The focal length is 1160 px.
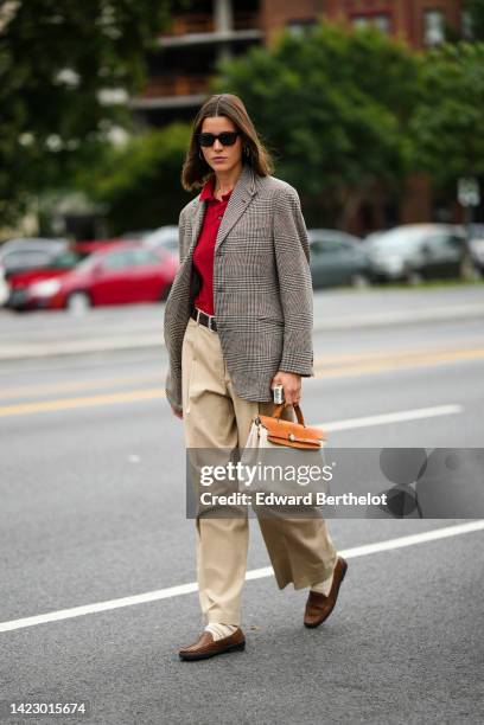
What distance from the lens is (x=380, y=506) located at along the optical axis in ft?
21.4

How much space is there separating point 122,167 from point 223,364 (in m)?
46.2

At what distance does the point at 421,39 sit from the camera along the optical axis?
5153 cm

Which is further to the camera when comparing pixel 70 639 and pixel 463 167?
pixel 463 167

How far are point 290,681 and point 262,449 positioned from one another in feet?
2.66

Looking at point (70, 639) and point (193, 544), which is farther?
point (193, 544)

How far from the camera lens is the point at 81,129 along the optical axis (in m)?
29.7

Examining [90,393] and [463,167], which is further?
[463,167]

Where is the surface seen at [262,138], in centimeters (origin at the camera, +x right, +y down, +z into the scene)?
(8, -88, 454)

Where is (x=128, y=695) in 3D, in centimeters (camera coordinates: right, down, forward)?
(-38, 113, 389)

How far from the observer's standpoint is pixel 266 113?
44.3 m

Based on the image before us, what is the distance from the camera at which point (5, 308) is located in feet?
85.1

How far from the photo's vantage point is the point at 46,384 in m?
12.7

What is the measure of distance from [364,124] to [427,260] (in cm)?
1420

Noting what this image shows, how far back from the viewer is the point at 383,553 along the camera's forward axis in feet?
18.7

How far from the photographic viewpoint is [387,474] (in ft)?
23.7

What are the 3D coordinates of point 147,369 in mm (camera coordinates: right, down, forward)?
(-1135, 78, 13898)

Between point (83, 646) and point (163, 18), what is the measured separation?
26.7m

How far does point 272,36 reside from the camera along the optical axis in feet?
173

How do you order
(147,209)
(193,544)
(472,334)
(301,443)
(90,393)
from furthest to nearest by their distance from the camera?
(147,209) > (472,334) > (90,393) > (193,544) > (301,443)

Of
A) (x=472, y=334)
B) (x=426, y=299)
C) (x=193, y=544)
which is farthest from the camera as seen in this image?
(x=426, y=299)

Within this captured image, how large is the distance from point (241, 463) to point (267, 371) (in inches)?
13.9

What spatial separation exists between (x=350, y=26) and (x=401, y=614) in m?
48.5
